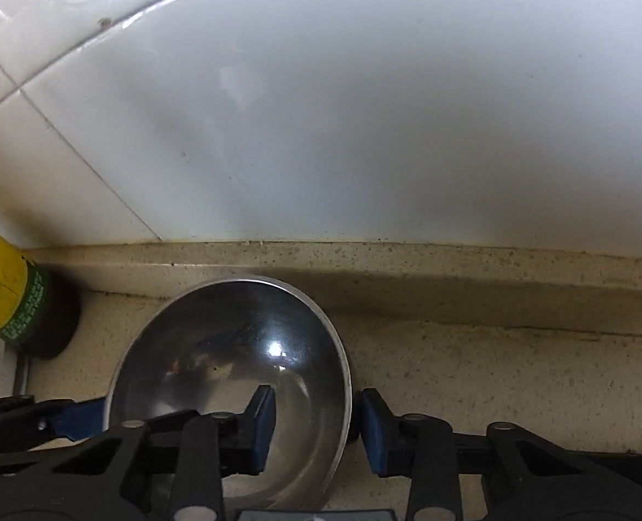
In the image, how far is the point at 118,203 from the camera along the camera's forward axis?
0.20m

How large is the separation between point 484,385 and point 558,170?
0.329ft

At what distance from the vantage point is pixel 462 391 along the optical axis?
16.9 centimetres

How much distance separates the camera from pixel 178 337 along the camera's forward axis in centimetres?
16.7

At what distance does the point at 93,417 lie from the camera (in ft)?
0.51

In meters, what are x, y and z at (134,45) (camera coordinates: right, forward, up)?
(-0.061, 0.111, 0.073)

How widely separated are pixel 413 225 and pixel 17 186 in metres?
0.24

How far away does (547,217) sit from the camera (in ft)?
0.44

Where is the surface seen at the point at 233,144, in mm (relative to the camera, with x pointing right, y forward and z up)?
(-32, 146, 44)

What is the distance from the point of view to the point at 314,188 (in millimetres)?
157

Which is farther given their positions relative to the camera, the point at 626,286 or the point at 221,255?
the point at 221,255

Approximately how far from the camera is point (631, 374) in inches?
5.65

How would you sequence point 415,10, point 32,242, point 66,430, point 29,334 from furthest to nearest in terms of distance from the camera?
point 32,242, point 29,334, point 66,430, point 415,10

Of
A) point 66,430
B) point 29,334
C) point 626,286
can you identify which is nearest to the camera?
point 626,286

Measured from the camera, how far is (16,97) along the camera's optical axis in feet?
0.45

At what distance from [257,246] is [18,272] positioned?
7.14 inches

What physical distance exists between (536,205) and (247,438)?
0.12 metres

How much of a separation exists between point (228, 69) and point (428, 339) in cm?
14.5

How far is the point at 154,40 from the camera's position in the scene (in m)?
0.11

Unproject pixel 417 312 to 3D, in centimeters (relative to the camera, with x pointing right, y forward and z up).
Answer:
(4.6, 18.9, -2.4)

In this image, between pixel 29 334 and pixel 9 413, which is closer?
pixel 9 413

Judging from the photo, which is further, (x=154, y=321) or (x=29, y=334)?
(x=29, y=334)

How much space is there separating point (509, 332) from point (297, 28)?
156 mm
